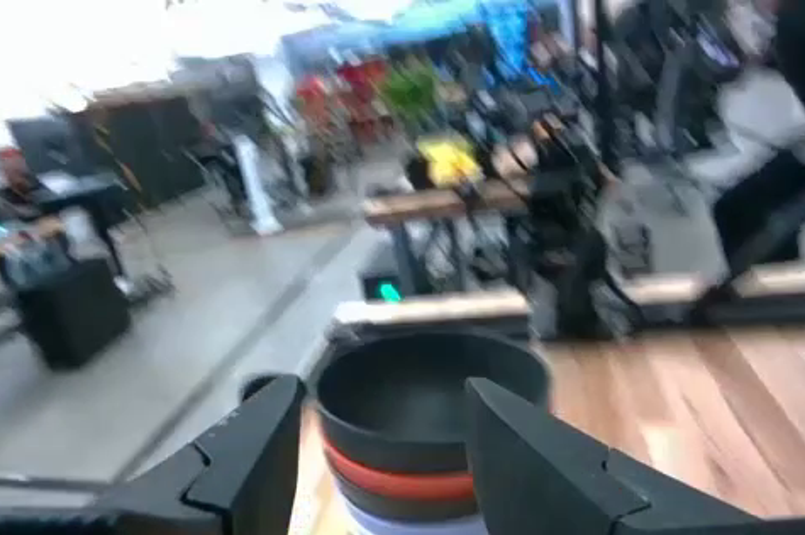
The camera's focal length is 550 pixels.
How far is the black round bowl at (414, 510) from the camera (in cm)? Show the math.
Actual size ≈ 8.0 cm
Edge pixels: (339, 490), (467, 516)
Apparent size = sqrt((467 - 339)^2 + (516 - 490)^2) = 131 px
Distance from the camera = focal length * actual size / apparent size = 550 * 8.0 / 131 = 33.6 cm
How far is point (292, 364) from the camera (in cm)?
298.7
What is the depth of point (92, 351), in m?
3.65
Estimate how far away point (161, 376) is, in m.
3.21
